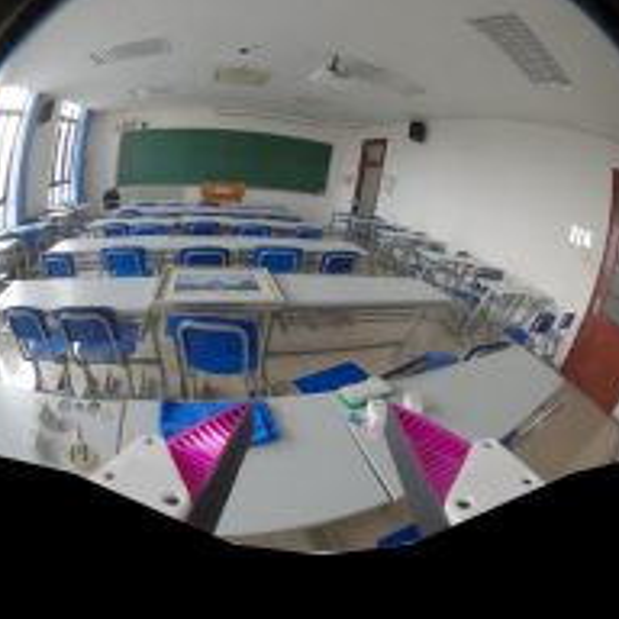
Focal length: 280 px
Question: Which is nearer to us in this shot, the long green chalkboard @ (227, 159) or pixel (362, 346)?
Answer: pixel (362, 346)

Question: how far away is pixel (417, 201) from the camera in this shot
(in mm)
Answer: 4970mm

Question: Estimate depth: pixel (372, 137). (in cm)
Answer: 606.9cm

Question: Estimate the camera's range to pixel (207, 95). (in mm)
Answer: 4118mm

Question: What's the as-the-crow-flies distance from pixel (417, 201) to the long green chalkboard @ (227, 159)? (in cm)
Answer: 457.2cm

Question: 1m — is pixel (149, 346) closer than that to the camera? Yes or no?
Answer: no

